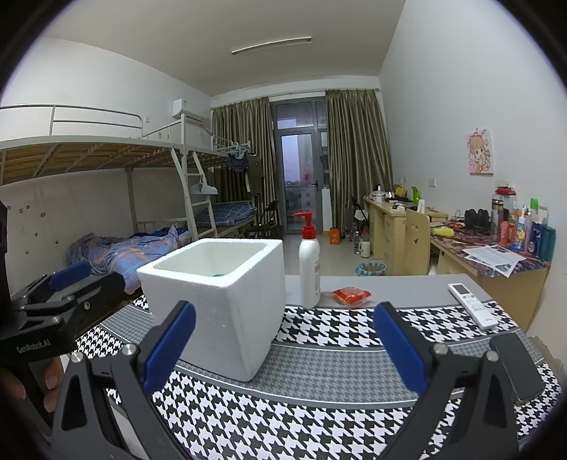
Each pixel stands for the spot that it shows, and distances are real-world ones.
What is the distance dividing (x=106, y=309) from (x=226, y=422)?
0.631ft

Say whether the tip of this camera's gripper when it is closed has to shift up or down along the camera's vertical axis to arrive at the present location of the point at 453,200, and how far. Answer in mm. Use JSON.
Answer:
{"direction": "up", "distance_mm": 371}

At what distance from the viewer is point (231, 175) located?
388.5 centimetres

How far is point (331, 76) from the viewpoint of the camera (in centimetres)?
304.3

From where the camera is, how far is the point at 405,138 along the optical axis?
2.319 metres

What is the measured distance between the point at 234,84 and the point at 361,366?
443.3 centimetres

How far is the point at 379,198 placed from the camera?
2503 mm

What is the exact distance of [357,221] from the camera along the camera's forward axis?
2.991 m

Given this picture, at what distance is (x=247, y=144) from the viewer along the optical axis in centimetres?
349.6

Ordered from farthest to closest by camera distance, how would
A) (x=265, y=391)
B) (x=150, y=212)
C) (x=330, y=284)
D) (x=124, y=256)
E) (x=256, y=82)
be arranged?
(x=256, y=82) → (x=150, y=212) → (x=124, y=256) → (x=330, y=284) → (x=265, y=391)

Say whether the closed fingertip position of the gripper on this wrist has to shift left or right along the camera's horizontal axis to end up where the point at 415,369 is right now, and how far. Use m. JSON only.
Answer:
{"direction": "right", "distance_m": 0.049}

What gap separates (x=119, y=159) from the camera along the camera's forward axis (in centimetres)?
154.2

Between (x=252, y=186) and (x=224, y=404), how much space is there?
138.99 inches

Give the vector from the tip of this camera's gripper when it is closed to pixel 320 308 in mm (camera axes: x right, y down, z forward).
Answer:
(74, 101, 294)

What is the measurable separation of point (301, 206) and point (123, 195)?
295.0cm

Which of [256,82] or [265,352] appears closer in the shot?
[265,352]

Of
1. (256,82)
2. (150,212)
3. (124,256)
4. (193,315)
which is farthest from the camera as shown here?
(256,82)

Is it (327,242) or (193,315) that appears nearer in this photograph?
(193,315)

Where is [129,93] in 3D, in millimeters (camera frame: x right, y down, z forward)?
(-2010, -1917, 1776)

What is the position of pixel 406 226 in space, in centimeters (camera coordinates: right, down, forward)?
(76.2, -9.3, 119.8)

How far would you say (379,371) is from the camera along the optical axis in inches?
9.55

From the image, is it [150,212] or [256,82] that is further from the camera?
[256,82]

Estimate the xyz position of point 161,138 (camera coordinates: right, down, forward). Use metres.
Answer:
(-1.765, -1.473, 2.510)

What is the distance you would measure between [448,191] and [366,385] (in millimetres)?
1876

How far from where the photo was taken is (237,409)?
20.2cm

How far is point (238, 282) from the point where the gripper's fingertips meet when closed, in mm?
103

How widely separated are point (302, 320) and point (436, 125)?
2.091m
